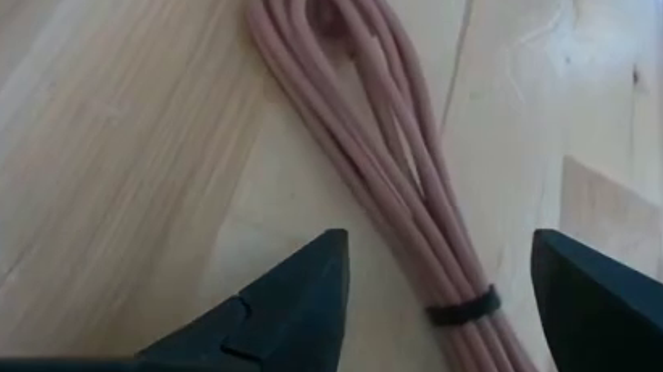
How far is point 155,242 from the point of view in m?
0.099

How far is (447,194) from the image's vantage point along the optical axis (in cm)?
12.4

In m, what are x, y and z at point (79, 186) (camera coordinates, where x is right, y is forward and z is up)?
(-0.044, 0.097, 0.000)

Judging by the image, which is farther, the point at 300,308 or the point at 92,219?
the point at 92,219

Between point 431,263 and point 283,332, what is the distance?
58 millimetres

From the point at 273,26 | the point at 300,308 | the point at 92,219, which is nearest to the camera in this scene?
the point at 300,308

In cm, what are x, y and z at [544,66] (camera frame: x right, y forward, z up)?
(6.8, 16.0, 3.8)

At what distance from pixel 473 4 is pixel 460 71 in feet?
0.088

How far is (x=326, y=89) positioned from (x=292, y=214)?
0.029 metres

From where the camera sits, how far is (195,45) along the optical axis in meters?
0.113

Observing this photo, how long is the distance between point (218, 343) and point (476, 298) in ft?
0.233

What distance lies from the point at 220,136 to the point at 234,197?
1.3 centimetres

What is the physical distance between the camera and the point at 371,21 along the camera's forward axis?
0.416 feet

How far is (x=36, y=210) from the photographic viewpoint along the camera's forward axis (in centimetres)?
9.3

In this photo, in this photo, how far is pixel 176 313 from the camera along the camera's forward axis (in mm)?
97

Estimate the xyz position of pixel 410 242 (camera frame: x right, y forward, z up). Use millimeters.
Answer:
(18, 117, -13)

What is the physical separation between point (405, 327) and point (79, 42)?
0.285 ft

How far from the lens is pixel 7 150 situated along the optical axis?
0.094 meters

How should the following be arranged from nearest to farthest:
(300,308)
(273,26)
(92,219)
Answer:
1. (300,308)
2. (92,219)
3. (273,26)

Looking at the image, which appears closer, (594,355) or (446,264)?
(594,355)

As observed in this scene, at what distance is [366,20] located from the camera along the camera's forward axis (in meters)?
0.127

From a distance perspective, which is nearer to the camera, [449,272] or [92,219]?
[92,219]

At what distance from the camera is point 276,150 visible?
0.373ft
